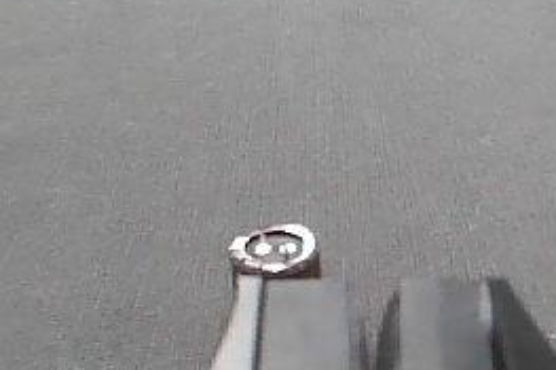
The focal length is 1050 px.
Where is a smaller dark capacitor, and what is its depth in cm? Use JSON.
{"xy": [271, 252], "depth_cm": 39.2}
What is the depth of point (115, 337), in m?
0.393
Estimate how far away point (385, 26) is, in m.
0.689
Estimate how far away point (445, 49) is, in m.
0.652
